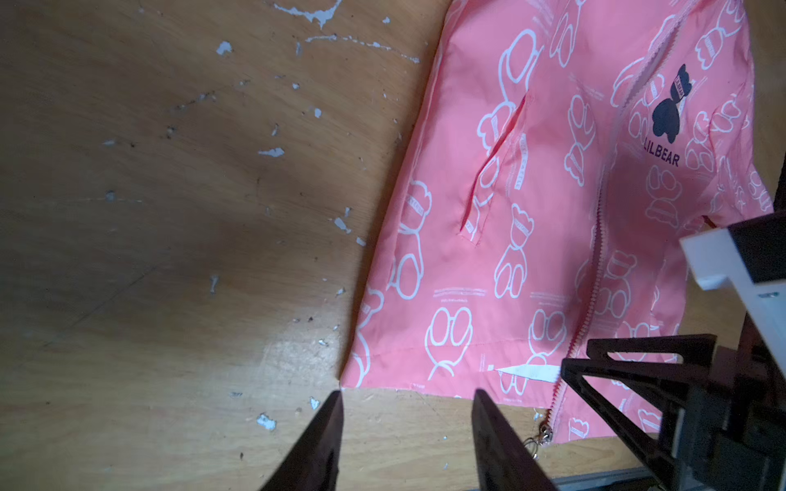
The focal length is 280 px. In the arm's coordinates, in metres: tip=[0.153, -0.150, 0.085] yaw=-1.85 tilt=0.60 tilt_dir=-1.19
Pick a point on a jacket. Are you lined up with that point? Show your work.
Jacket: pixel (510, 254)
Where the gripper would land, going straight down: (336, 324)
Error right in the image: about 0.128 m
Error up in the image: about 0.030 m
Image right, in the arm's axes = (cos(yaw), sin(yaw)) = (cos(-1.85), sin(-1.85)) = (-0.276, -0.961)
Image up, in the arm's axes = (-sin(yaw), cos(yaw)) = (0.961, -0.276)
Move = error right * image right + error up * image up = 0.128 * (-0.276, -0.961) + 0.030 * (0.961, -0.276) = (-0.006, -0.131) m
New position = tip + move = (0.153, -0.150) + (-0.006, -0.131) = (0.147, -0.281) m
Distance to move = sqrt((-0.006)^2 + (-0.131)^2) = 0.131 m
Lined up (within 0.02 m)? 0.131 >= 0.02, so no
